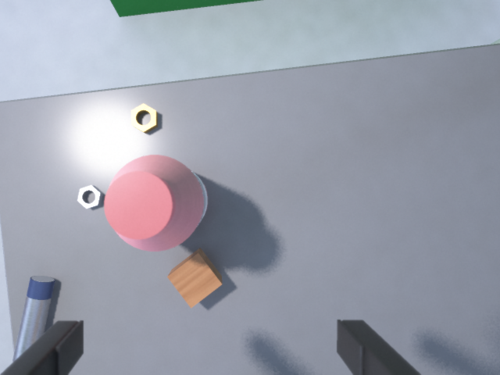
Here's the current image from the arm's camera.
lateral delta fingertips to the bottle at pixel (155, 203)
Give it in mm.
24 mm left
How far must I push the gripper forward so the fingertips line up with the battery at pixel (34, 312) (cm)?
approx. 15.9 cm
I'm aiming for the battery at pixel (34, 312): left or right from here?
left
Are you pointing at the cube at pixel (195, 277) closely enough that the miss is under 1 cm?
no
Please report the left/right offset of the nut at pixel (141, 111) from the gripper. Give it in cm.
5.5 cm left
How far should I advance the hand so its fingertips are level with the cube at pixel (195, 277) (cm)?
approx. 14.7 cm
